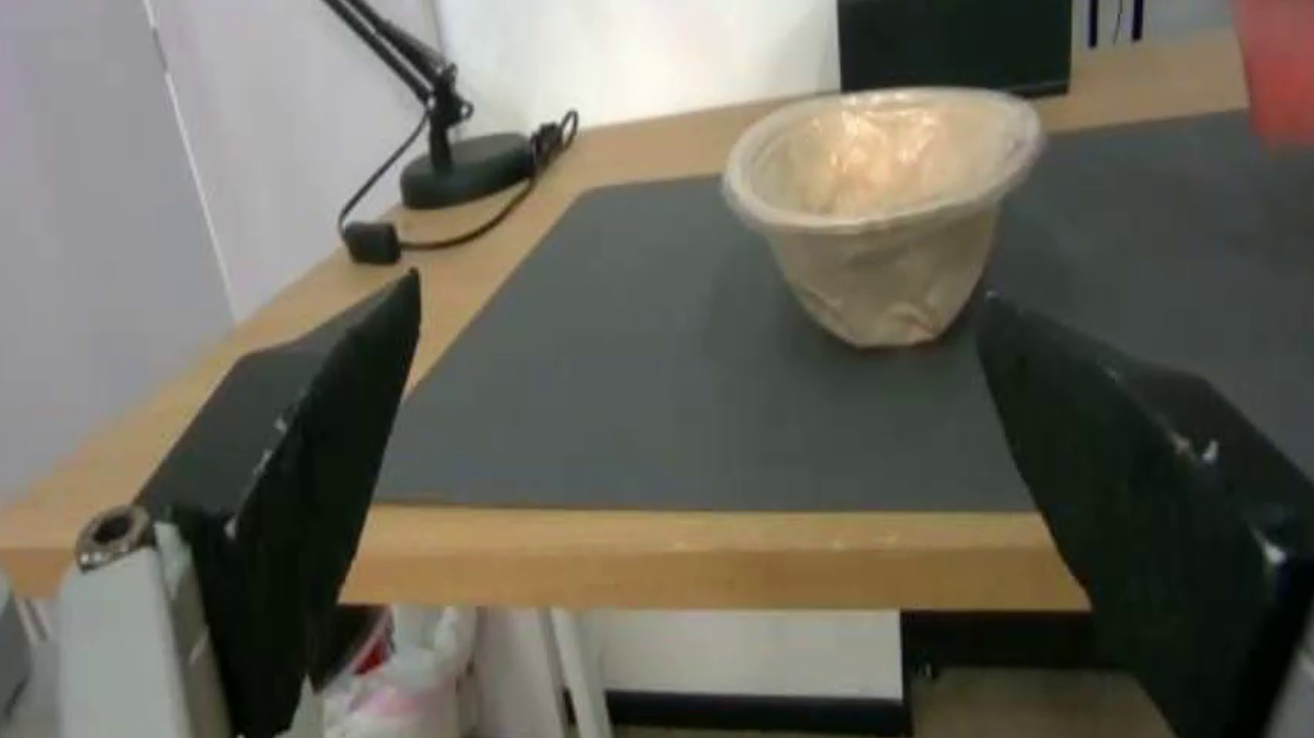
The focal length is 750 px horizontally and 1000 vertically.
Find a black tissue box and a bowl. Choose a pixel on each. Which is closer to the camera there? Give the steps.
Black tissue box: at (987, 23), depth ≈ 65.3 cm
Bowl: at (876, 225), depth ≈ 29.1 cm
Depths: 29.1 < 65.3
Answer: bowl
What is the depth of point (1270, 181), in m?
0.434
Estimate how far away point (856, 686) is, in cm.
113.3
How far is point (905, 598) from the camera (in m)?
0.274
